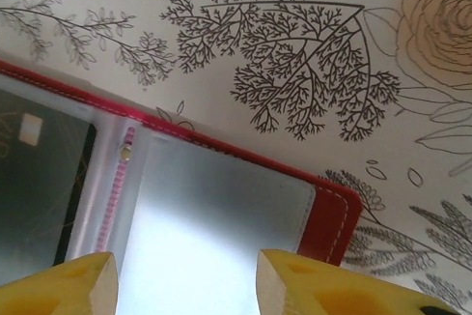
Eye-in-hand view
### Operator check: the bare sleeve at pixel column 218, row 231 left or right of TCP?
right

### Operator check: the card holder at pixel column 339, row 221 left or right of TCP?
right

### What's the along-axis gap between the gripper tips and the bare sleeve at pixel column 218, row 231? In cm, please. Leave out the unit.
3.2

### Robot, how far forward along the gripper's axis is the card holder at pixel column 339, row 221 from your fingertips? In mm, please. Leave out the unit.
22

